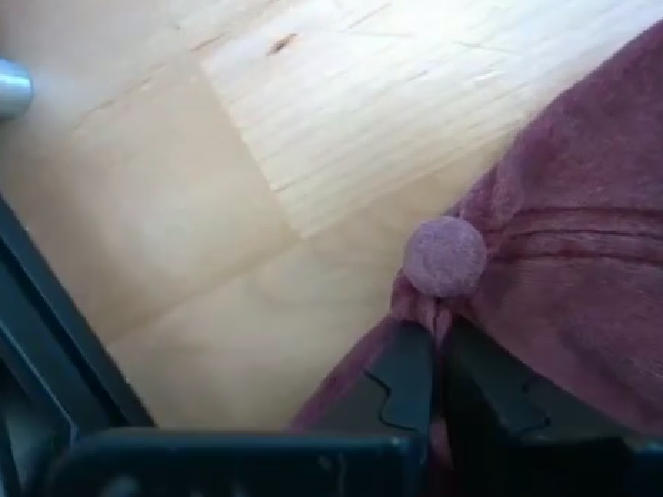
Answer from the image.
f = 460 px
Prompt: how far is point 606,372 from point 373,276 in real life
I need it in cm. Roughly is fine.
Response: That's roughly 5 centimeters.

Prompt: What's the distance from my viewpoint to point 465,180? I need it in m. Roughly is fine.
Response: 0.09 meters, roughly.

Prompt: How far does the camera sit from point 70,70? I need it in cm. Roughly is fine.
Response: 10 centimeters or so.

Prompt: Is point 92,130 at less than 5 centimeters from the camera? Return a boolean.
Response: false

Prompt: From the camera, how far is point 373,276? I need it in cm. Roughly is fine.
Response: Roughly 10 centimeters from the viewpoint.

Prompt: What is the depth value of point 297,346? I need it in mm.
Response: Its depth is about 107 millimeters.

